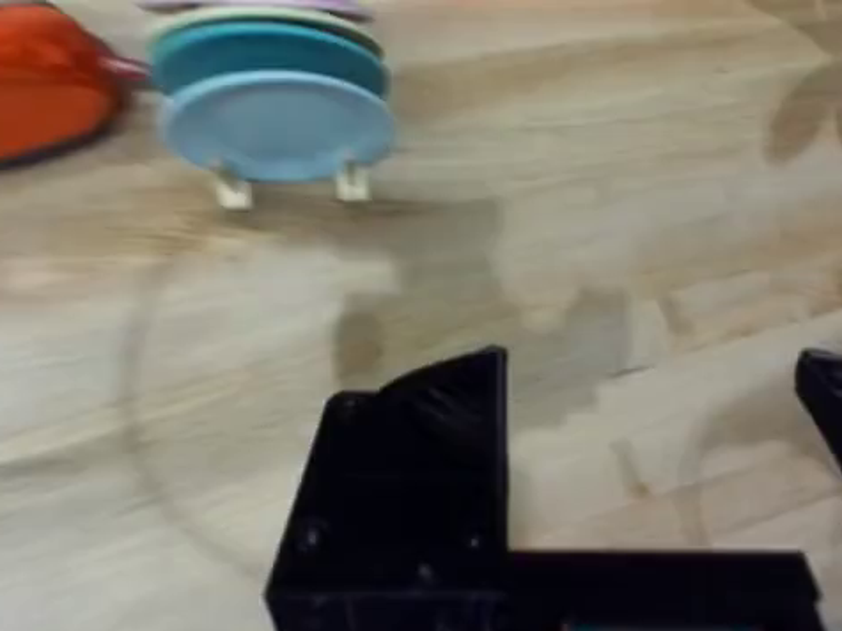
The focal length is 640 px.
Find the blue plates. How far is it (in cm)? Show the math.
Position in the image: (275, 98)
Opposite edges: (162, 126), (392, 126)
Apparent size = 392 - 162 = 230 px
Actual size ≈ 11.0 cm
Distance = focal length × actual size / apparent size = 640 × 11.0 / 230 = 30.6 cm
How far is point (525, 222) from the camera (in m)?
0.436
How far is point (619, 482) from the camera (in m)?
0.450
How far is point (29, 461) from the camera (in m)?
0.365
